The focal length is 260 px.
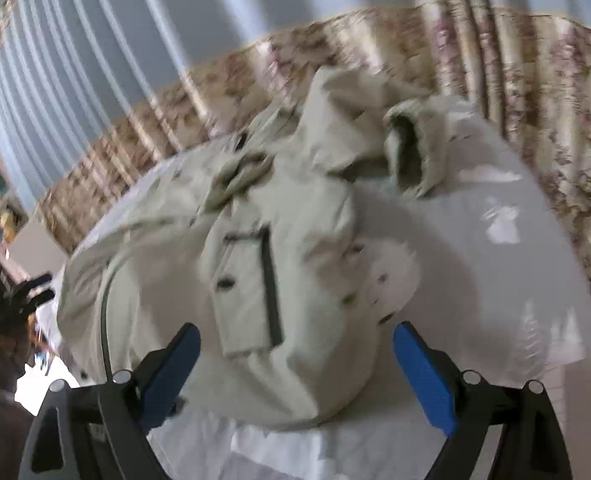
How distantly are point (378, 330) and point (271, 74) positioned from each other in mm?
695

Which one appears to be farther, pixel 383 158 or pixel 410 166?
pixel 383 158

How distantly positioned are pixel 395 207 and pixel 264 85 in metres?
0.67

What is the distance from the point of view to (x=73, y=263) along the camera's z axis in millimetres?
318

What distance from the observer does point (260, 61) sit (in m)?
0.62

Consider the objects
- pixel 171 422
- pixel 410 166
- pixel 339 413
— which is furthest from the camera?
pixel 410 166

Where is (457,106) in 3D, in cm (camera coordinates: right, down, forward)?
(31.3, -26.1, 38.2)

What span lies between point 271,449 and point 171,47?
89.4 cm

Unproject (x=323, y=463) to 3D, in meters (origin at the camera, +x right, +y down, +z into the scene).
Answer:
(0.015, 0.117, 0.098)

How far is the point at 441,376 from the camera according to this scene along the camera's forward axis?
0.07 meters

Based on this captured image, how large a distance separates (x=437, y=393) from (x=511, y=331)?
0.10m

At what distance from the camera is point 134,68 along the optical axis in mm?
607

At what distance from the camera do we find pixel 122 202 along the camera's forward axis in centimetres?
68.9

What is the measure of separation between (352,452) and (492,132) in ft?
1.38

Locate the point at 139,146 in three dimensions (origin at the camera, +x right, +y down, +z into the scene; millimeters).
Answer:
(-657, -401, 900)

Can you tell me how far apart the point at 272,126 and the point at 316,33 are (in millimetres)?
375

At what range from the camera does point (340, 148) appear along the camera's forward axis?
267 mm

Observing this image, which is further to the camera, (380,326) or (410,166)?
(410,166)

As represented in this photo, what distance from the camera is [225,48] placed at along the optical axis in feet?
1.96

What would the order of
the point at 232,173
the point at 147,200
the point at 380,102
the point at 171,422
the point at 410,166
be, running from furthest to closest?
1. the point at 147,200
2. the point at 232,173
3. the point at 380,102
4. the point at 410,166
5. the point at 171,422

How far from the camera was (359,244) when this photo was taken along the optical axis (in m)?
0.21

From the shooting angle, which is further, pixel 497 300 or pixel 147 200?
pixel 147 200

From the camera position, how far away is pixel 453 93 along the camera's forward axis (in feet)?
1.49
